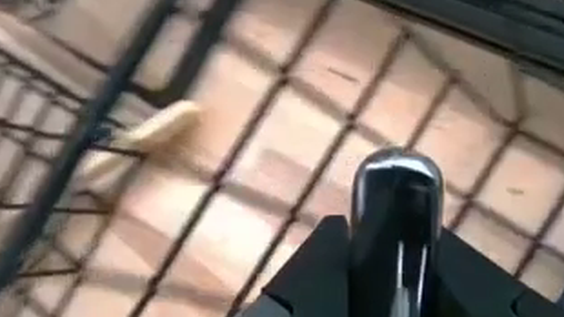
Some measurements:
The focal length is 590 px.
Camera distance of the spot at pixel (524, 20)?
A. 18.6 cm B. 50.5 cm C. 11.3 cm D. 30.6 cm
A
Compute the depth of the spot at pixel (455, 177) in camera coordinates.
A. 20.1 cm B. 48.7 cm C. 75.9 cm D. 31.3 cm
A
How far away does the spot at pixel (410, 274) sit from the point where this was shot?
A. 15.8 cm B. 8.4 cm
B
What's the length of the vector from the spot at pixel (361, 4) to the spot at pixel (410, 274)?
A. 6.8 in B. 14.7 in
A
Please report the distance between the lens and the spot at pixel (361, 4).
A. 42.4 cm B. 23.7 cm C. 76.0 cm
B
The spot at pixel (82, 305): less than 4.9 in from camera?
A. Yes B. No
B
